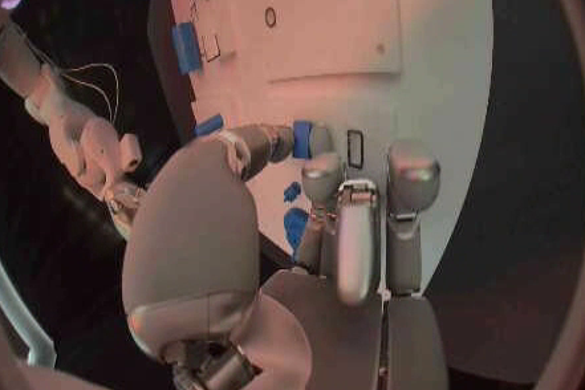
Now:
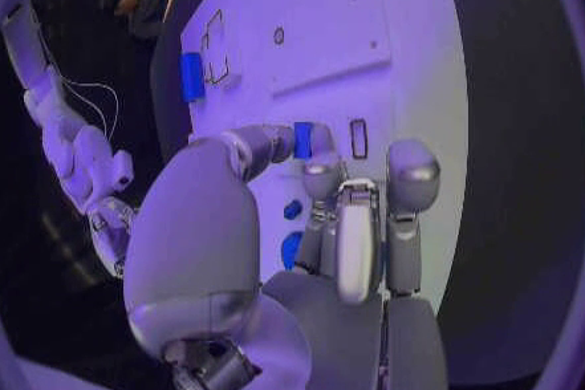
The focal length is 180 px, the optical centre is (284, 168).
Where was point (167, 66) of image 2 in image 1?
[163, 29]
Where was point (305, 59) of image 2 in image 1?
[301, 50]
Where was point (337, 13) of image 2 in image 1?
[339, 0]
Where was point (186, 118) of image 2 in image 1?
[187, 87]
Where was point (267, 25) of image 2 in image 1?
[257, 2]
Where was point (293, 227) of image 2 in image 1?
[295, 203]
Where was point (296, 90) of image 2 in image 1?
[293, 80]
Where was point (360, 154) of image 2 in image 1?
[357, 163]
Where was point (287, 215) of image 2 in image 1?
[288, 197]
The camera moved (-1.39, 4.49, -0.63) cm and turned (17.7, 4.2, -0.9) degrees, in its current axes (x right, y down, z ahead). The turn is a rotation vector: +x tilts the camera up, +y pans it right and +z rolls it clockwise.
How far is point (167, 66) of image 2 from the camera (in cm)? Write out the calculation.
Same point in image 1: (163, 29)
Lens distortion: too large to triangulate
Depth: about 37.6 cm
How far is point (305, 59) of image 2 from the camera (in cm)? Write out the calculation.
Same point in image 1: (301, 50)
Lens distortion: too large to triangulate
Depth: about 13.9 cm
